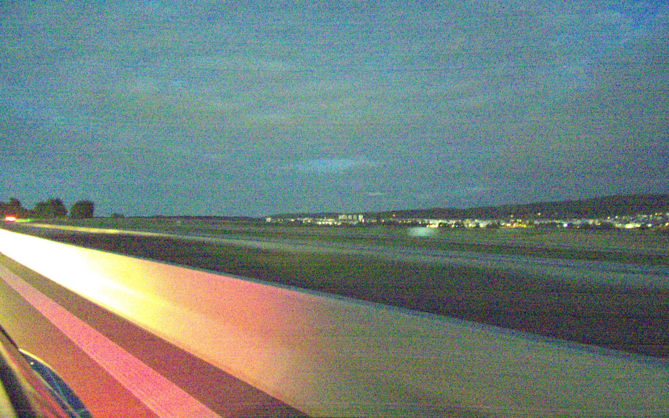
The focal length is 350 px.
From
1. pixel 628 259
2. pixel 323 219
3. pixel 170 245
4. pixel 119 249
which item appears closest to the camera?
pixel 323 219

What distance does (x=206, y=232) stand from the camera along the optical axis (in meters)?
41.4

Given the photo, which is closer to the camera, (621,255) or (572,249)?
(621,255)

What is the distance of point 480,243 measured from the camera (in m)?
20.5

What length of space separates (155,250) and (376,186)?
2264cm

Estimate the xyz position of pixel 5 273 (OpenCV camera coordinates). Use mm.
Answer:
(-8369, 1654, 8969)

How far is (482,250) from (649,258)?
716 cm

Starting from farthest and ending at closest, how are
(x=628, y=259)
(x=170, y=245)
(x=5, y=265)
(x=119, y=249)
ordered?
(x=628, y=259) > (x=5, y=265) > (x=170, y=245) > (x=119, y=249)

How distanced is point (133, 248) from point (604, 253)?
65.4 ft

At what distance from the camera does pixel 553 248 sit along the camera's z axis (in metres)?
18.1

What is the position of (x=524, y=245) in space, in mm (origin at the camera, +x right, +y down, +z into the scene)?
(10652, 2012, 18962)

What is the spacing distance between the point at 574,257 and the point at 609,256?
1374 millimetres

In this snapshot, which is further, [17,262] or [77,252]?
[17,262]

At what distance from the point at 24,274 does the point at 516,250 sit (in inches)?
821

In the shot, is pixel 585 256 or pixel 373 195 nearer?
pixel 585 256

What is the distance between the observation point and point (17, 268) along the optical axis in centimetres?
986

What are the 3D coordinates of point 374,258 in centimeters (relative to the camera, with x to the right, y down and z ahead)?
(191, 207, 1473)

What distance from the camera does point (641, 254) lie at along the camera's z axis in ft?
52.4

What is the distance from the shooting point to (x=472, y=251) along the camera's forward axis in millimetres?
20598

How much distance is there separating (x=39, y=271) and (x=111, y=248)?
252 cm

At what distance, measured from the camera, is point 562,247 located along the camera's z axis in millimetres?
17823

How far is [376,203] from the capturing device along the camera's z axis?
28.7 m

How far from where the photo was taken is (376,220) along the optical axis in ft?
94.1
